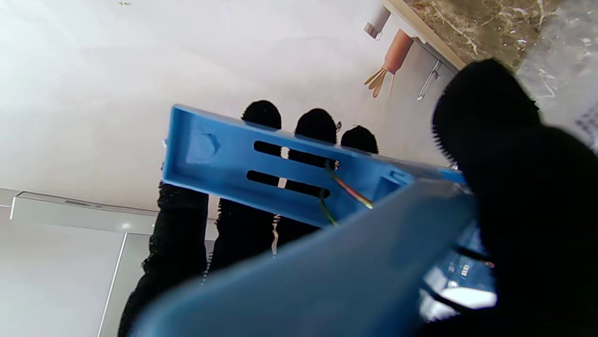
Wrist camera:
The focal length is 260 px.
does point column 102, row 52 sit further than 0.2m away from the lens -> yes
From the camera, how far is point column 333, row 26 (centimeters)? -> 59.2
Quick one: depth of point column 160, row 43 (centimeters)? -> 46.4
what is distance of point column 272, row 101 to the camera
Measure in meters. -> 0.594
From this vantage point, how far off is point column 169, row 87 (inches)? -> 19.6
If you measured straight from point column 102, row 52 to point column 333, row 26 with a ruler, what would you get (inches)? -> 18.5
